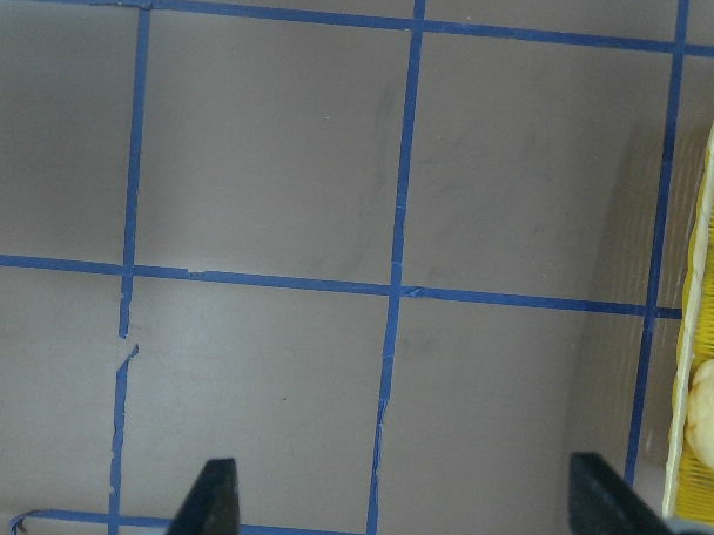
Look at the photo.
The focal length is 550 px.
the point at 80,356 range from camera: 499 mm
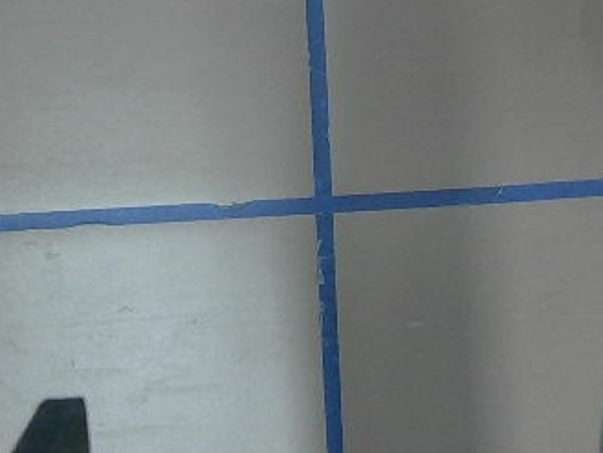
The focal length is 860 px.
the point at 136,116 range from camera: 478 mm
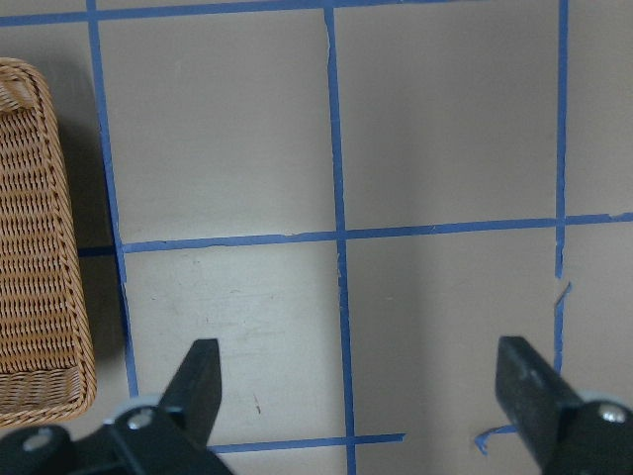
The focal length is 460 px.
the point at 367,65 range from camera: 477 mm
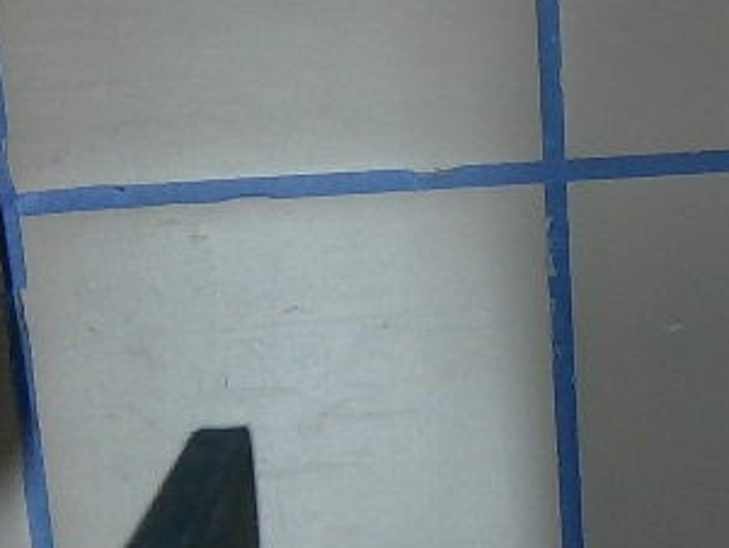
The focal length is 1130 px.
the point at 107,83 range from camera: 498 mm
